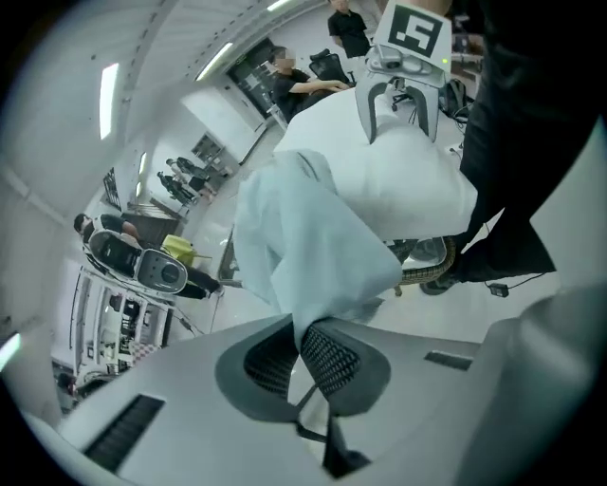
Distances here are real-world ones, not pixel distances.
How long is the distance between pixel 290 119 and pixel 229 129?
3197mm

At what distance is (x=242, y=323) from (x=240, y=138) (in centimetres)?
454.5

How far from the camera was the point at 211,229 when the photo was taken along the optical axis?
2.54 metres

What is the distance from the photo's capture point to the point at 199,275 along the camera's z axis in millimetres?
1331

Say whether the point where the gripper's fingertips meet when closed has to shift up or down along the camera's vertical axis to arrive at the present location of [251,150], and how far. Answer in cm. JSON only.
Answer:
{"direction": "up", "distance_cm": 287.0}

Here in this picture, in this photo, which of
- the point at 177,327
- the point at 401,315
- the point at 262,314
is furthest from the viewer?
the point at 177,327

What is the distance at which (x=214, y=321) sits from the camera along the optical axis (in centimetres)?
136.6

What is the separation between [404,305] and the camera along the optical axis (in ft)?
2.09

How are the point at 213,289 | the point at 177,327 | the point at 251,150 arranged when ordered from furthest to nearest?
1. the point at 251,150
2. the point at 177,327
3. the point at 213,289

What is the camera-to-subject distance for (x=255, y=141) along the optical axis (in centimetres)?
389.4

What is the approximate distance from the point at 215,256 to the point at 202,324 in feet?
3.15

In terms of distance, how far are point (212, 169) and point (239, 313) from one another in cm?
411.1

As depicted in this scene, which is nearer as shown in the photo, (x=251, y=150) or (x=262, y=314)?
(x=262, y=314)

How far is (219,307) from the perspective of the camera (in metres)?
1.42

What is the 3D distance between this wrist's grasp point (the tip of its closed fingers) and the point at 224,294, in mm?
1696

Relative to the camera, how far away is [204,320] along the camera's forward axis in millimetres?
1475

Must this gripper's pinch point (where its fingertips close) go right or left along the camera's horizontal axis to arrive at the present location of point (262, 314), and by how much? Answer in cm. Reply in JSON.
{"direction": "left", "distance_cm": 32.1}

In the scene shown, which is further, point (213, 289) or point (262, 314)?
point (213, 289)

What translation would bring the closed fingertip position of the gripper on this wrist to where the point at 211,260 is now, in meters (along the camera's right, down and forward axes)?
(-1.378, 0.217, 1.880)

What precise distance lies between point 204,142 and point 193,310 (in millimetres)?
3910

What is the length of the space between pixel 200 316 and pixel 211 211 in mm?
2470

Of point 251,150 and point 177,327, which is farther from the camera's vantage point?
point 251,150

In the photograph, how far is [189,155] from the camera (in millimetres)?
3116

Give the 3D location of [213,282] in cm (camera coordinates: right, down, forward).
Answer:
(-98.1, 45.0, 145.7)

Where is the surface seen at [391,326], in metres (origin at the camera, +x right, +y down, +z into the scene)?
(0.486, 0.443, 0.622)

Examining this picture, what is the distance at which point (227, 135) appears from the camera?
3.03m

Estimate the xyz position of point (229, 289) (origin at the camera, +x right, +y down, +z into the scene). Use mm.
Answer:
(-790, 525, 1457)
